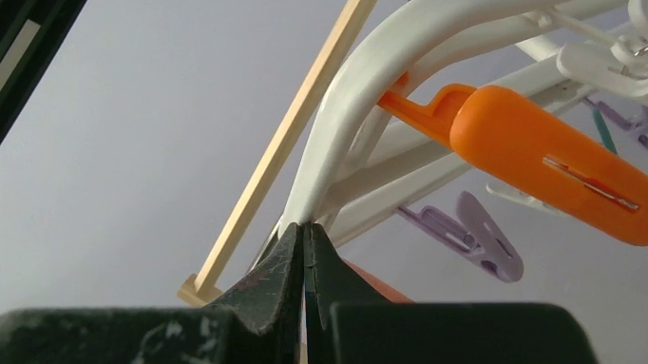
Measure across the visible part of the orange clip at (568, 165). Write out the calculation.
Real span ≈ 2.3 cm
Opposite edges: (549, 203), (584, 135)
Apparent span = √((584 − 549)² + (203 − 135)²) = 76 px
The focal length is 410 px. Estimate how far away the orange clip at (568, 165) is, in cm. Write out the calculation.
Distance = focal length × real span / apparent span = 410 × 2.3 / 76 = 12.4 cm
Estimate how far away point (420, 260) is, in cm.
51.9
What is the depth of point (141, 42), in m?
0.529
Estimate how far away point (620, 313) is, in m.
0.512
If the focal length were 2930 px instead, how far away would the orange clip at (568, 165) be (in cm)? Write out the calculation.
Distance = focal length × real span / apparent span = 2930 × 2.3 / 76 = 88.7 cm
